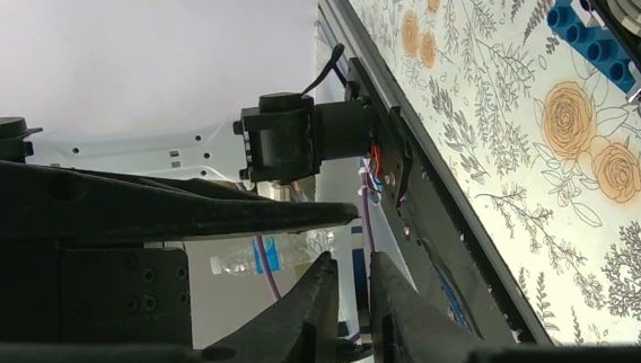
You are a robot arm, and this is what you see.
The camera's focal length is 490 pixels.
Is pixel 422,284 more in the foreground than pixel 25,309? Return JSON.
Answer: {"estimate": false}
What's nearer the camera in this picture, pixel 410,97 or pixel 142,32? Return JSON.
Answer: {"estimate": "pixel 410,97"}
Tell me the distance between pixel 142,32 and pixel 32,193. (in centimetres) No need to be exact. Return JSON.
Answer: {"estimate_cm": 67}
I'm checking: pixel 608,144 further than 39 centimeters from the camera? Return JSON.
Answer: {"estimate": false}
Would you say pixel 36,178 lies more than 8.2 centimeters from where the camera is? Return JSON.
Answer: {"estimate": true}
